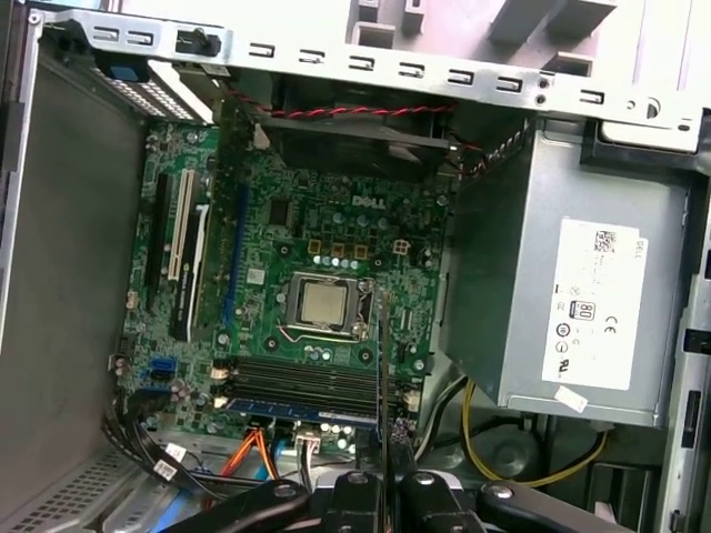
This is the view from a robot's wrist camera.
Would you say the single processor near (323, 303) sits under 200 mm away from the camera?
no
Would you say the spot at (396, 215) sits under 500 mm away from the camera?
yes
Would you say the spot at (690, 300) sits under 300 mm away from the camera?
yes
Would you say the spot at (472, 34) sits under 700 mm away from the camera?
yes
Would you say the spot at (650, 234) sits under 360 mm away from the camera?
yes
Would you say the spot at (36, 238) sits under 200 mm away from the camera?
no
